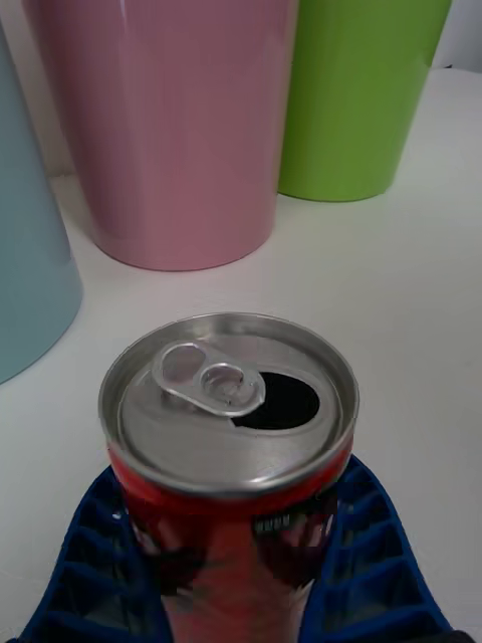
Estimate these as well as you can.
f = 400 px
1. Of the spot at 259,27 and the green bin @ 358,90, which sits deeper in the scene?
The green bin @ 358,90.
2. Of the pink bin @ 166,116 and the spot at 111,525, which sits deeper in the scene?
The pink bin @ 166,116.
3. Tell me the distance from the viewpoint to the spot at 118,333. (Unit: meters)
0.243 m.
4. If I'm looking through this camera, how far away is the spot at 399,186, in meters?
0.394 m.
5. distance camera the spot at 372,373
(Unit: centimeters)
22.1 cm.
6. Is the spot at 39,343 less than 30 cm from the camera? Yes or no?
Yes.
